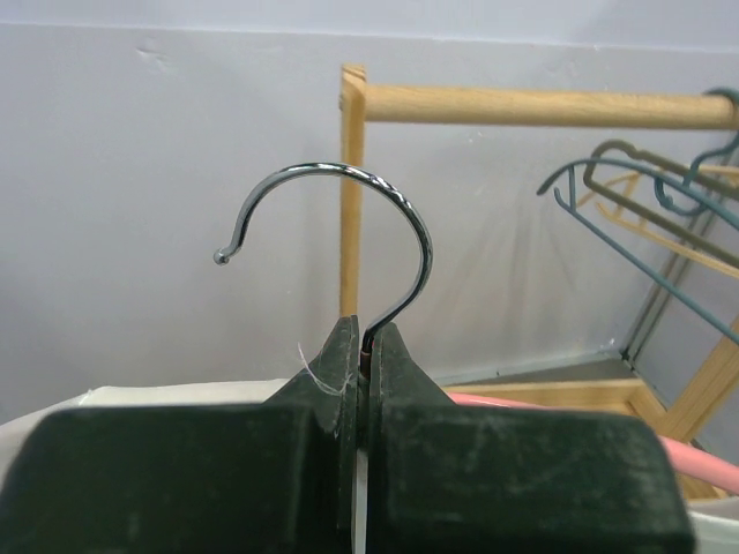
far object point 650,55 vs point 647,314: point 647,314
camera depth of point 685,103 (millimetres): 366
point 682,61 depth (millimetres): 613
point 222,201 distance to camera (millimetres): 579
point 103,143 depth from viewpoint (millimetres): 507
point 700,338 z distance from camera (millimetres): 810
point 685,103–point 682,61 distance (millimetres): 338
